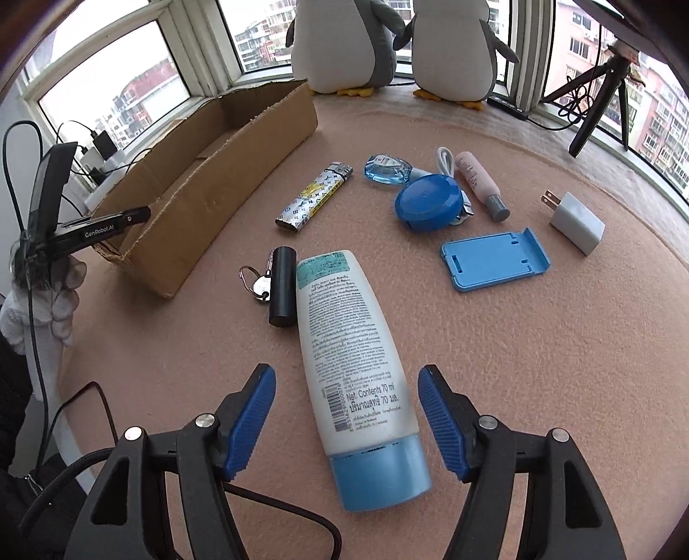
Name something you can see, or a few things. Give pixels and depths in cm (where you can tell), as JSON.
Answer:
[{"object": "lotion bottle", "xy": [349, 349], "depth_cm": 12.0}, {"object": "pink carpet", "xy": [538, 366], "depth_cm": 12.6}, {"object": "ring", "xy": [259, 284]}]

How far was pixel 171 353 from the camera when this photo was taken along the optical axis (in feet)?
0.540

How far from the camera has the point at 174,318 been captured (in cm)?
17.8

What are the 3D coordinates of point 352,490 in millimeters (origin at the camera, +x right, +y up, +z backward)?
(3, -82, -94)

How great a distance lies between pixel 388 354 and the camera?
0.394 ft

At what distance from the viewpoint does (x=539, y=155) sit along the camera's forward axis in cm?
21.0

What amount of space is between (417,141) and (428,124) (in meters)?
0.048

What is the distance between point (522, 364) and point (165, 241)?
248 mm

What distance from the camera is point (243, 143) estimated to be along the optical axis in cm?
18.2

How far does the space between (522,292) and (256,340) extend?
0.176 meters

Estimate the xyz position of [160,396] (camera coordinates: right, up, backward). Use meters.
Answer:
(-0.135, -0.070, -0.150)

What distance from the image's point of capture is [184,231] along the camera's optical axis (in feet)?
0.555

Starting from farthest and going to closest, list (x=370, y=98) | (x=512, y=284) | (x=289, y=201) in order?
(x=370, y=98), (x=289, y=201), (x=512, y=284)

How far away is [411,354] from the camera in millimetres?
143

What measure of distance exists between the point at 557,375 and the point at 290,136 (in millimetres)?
305

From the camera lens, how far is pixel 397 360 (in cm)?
12.1

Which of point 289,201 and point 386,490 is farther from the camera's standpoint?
point 289,201
